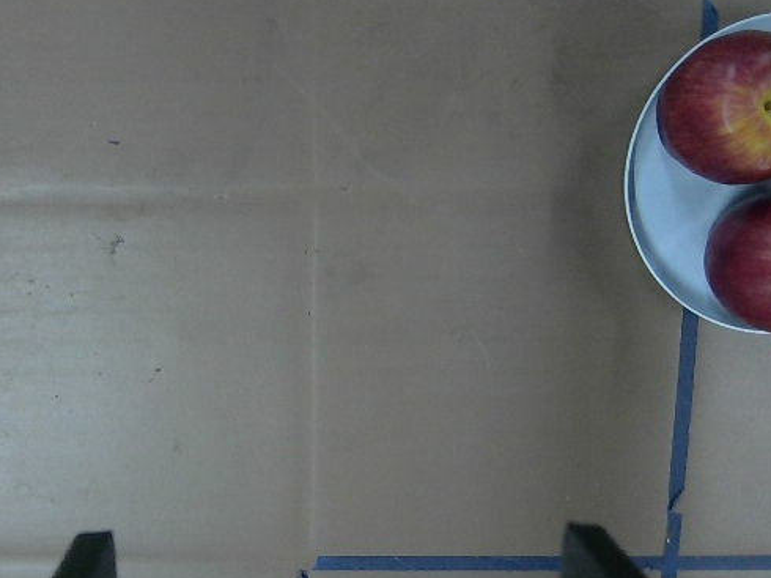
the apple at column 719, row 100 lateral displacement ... 20.3 cm right
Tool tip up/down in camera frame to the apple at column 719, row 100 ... Up
